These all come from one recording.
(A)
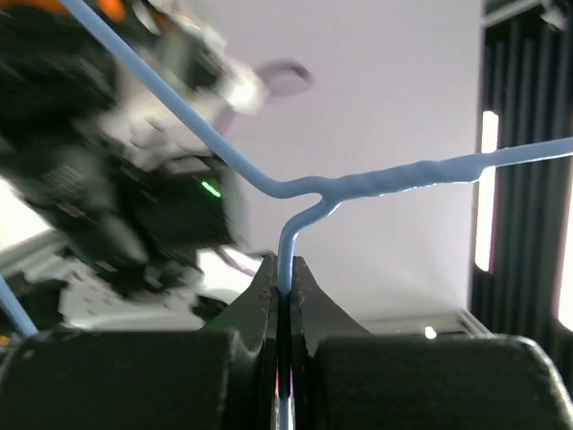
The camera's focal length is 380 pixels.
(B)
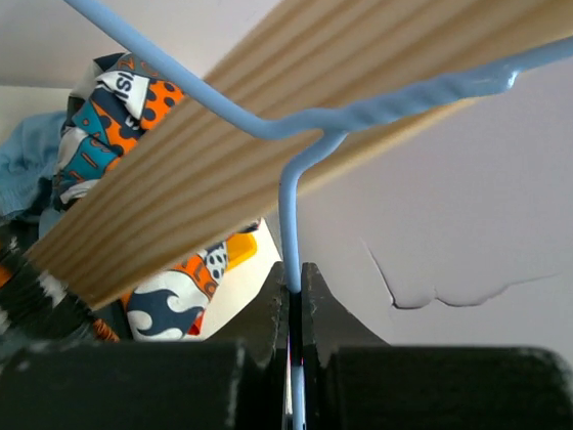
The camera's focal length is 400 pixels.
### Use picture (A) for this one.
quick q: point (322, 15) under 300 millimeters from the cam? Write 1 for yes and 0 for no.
0

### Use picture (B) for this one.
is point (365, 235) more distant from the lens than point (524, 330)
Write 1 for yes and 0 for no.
1

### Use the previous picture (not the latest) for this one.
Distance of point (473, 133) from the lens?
Somewhere near 836 millimeters.

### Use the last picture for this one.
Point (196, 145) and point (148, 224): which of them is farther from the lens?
I'd go with point (148, 224).

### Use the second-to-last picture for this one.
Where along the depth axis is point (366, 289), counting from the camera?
950 millimeters.

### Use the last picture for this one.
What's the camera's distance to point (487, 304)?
Roughly 683 millimeters from the viewpoint.

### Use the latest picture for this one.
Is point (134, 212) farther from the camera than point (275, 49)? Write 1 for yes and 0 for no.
1

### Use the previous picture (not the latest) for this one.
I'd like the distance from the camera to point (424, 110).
Close to 818 millimeters.

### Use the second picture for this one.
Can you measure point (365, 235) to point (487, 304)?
Around 249 millimeters, point to point.

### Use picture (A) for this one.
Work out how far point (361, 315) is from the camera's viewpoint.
About 975 millimeters from the camera.

